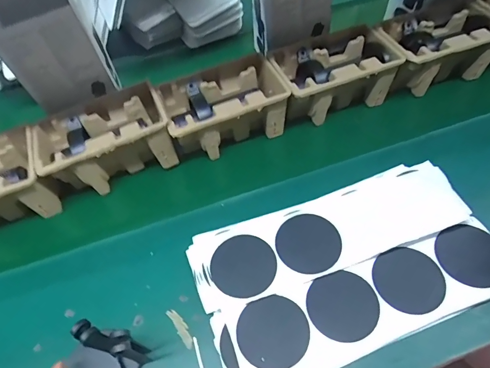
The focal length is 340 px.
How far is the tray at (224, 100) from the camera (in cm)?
65.5
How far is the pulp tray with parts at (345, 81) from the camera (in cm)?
68.2
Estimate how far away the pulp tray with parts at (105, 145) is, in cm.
62.7
